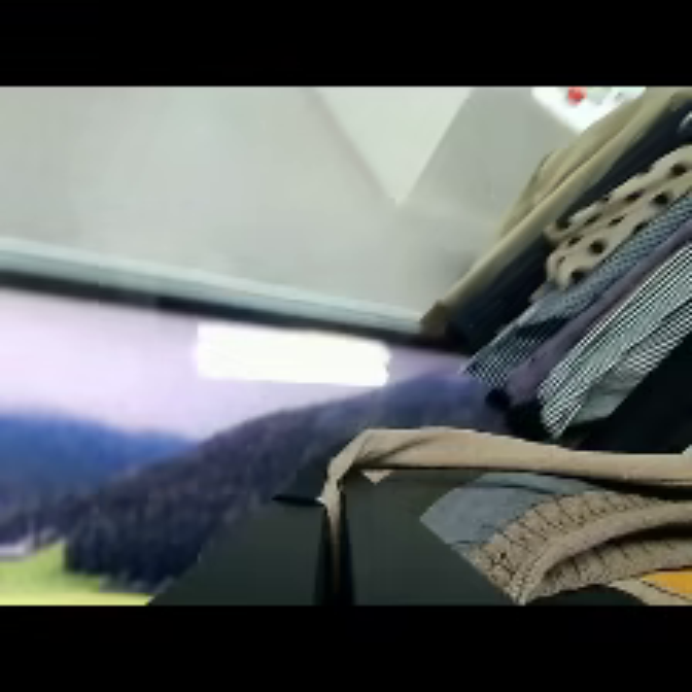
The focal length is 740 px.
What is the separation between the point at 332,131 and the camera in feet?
4.990
